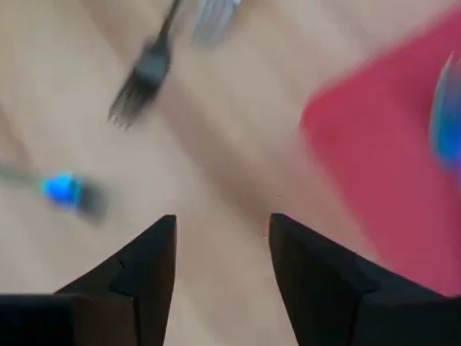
Q: quick check: the teal fork near (460, 147) left or right of the tool tip
[A] right
[B] left
A: [A]
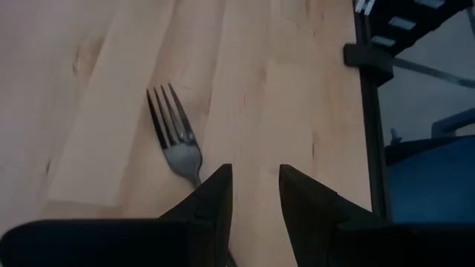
Q: quick check: the grey fork near (177, 141) left or right of the tool tip
[A] left
[B] right
A: [A]
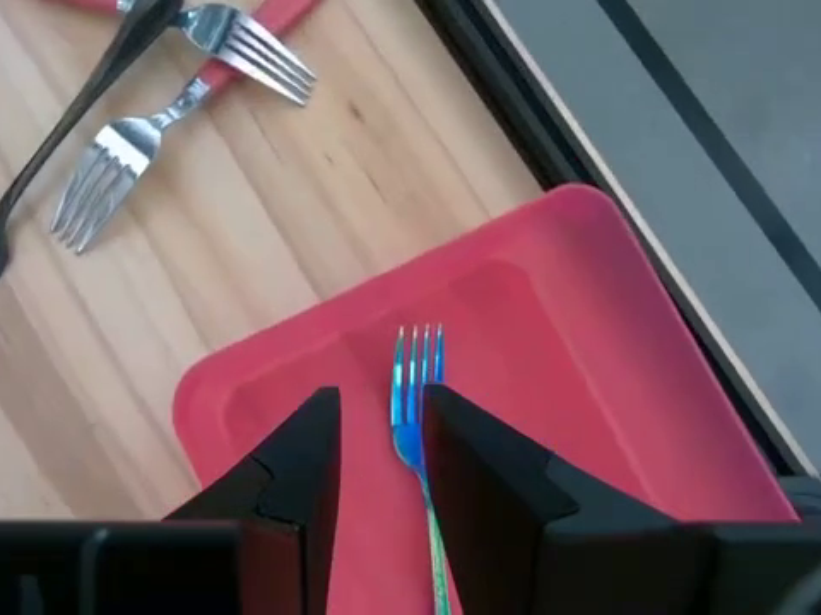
Q: quick check: the bright blue fork near (419, 366) left or right of the tool tip
[A] left
[B] right
A: [B]
